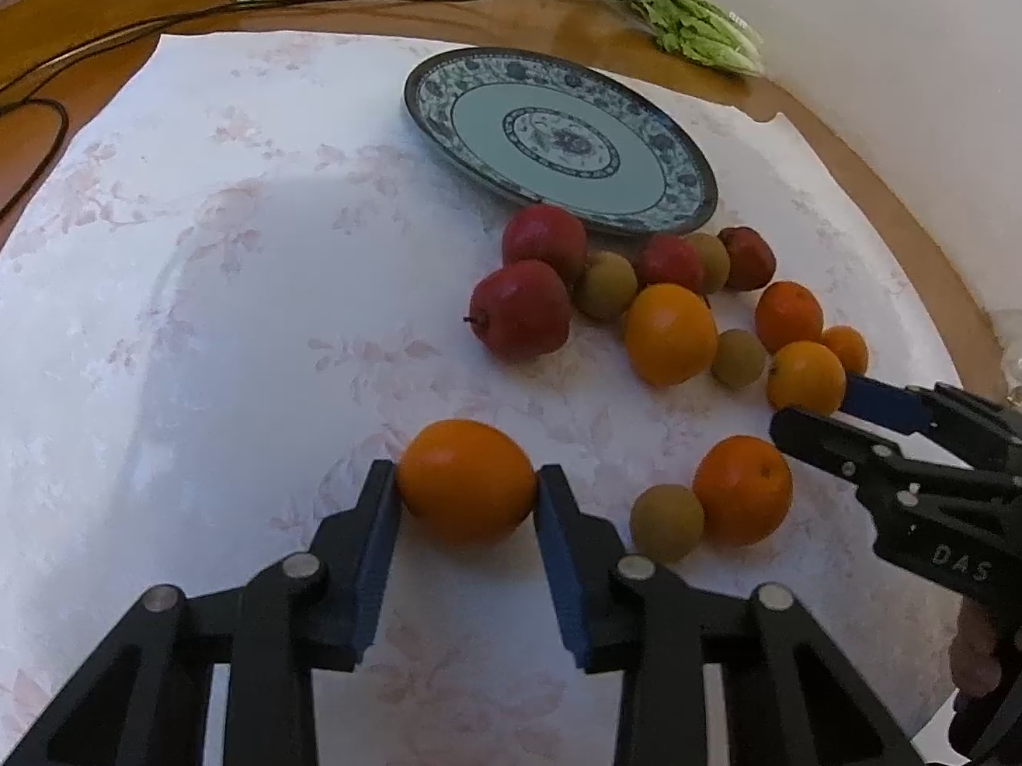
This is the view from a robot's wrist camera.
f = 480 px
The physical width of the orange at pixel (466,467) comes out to 0.033 metres.
